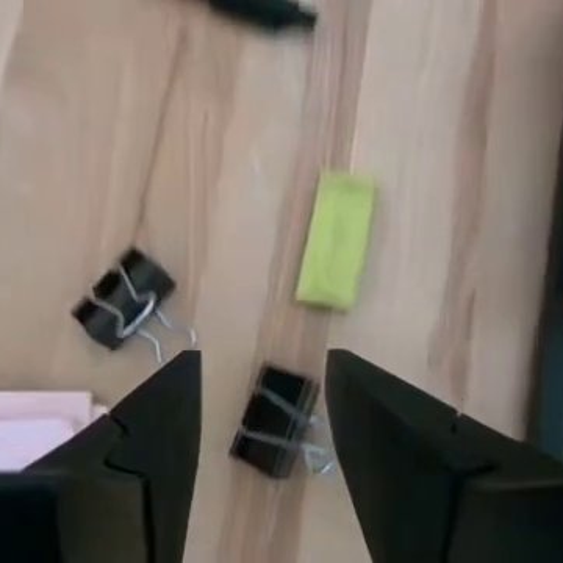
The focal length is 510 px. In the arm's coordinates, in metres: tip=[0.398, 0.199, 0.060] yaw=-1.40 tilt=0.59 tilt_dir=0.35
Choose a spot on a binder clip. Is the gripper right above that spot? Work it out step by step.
Binder clip: pixel (269, 421)
Spot straight below the gripper: (266, 378)
Error right in the image ~ 0.001 m
Error up in the image ~ -0.013 m
Image right, in the arm's axes = (cos(yaw), sin(yaw)) = (cos(-1.40), sin(-1.40)) = (0.170, -0.985)
Image up, in the arm's axes = (-sin(yaw), cos(yaw)) = (0.985, 0.170)
Move = error right * image right + error up * image up = 0.001 * (0.170, -0.985) + (-0.013) * (0.985, 0.170) = (-0.013, -0.003) m
Goal = tip + move = (0.398, 0.199) + (-0.013, -0.003) = (0.385, 0.196) m
Length of the move = sqrt((-0.013)**2 + (-0.003)**2) = 0.013 m
Lined up (within 0.02 m)? 0.013 < 0.02, so yes
